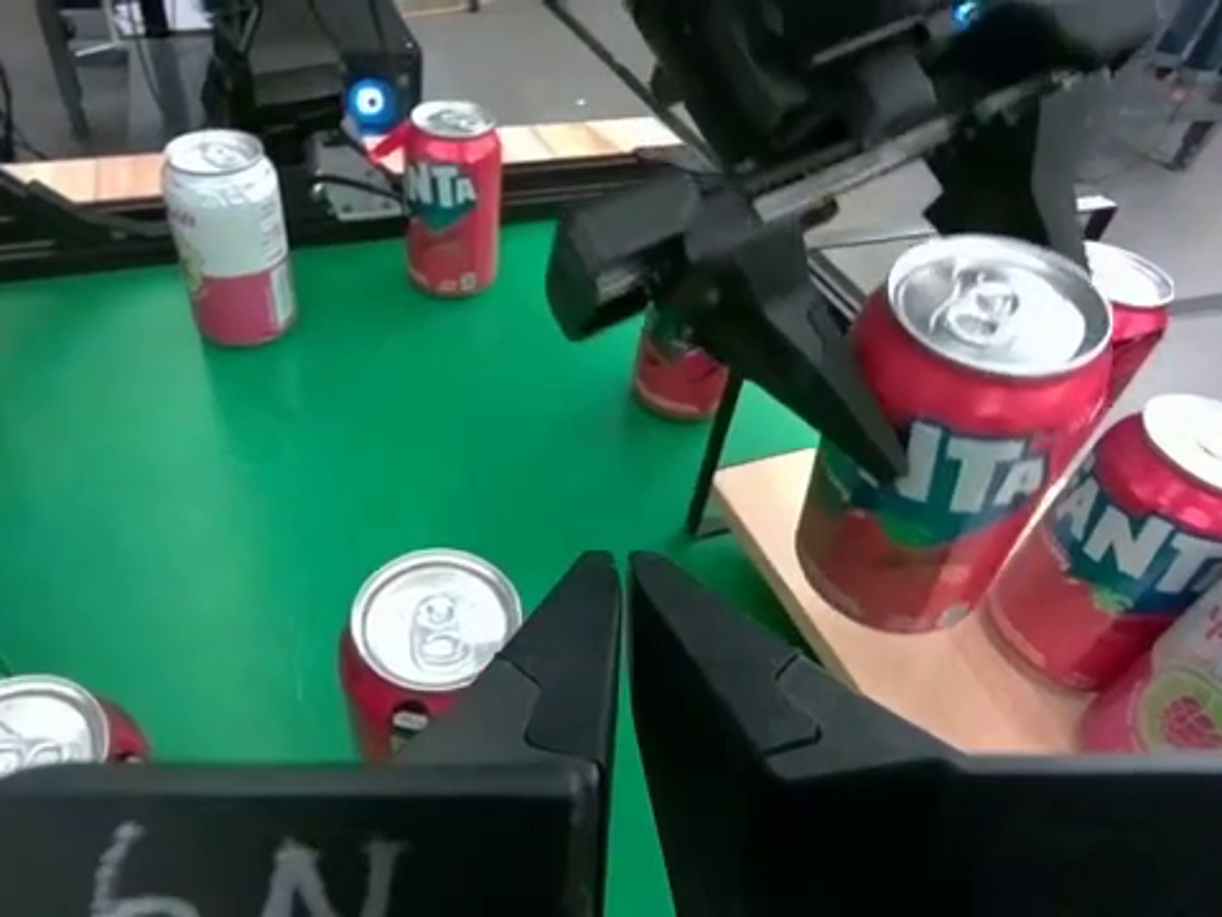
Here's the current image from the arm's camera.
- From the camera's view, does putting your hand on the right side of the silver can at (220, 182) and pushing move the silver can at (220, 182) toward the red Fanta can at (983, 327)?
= no
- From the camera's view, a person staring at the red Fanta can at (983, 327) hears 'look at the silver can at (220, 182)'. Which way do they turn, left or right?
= left
